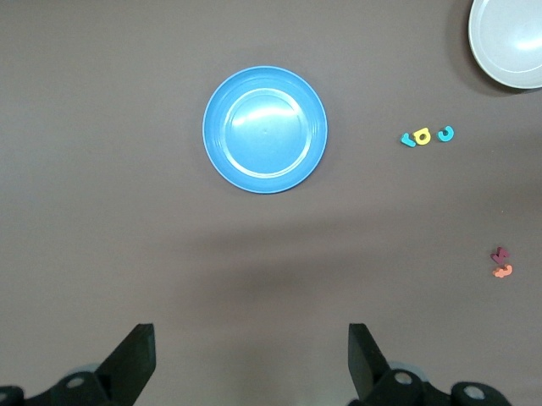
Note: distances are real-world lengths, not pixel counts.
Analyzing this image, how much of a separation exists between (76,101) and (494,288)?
792 mm

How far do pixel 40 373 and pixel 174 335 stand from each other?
27.1 centimetres

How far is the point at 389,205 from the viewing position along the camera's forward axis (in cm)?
56.2

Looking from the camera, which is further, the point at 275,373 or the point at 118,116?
the point at 275,373

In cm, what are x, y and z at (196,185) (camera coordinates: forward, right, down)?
(55.9, -13.1, -3.6)

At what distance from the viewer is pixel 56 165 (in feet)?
1.818

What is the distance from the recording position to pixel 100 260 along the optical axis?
0.581 m

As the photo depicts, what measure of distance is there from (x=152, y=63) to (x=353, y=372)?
1.776 ft

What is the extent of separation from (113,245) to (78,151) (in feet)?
0.560

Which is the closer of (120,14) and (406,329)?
(120,14)

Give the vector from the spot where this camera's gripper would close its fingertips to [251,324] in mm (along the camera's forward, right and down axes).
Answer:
(434, -31, 153)

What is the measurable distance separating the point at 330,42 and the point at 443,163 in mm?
273

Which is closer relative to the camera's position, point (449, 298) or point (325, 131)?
point (325, 131)

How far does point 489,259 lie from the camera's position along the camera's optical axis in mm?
576

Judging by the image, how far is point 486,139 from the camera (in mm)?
543

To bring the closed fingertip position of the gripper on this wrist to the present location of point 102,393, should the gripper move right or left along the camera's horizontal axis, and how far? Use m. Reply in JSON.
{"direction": "left", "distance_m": 0.041}

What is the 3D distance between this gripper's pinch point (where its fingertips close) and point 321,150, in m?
0.406

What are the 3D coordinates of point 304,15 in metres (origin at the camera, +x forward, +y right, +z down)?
(0.514, 0.049, -0.302)

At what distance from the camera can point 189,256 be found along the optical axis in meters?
0.579

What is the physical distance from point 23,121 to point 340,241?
57.3 centimetres

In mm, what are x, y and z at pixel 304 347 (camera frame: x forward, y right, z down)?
(605, 57, 260)

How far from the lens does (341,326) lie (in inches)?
23.54

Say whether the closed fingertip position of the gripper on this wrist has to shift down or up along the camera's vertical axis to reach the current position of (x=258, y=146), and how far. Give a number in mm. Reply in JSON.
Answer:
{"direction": "up", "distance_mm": 161}

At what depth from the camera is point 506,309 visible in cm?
59.2

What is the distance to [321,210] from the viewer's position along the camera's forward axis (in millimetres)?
564
